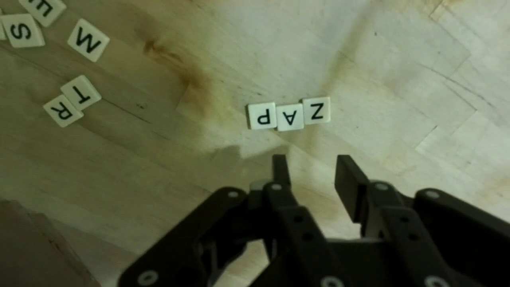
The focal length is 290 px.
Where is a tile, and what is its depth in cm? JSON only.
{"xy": [24, 32], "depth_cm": 17.6}
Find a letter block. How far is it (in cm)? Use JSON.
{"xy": [261, 111], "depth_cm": 20.3}
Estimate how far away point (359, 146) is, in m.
0.219
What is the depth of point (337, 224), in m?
0.251
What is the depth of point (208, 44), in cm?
18.5
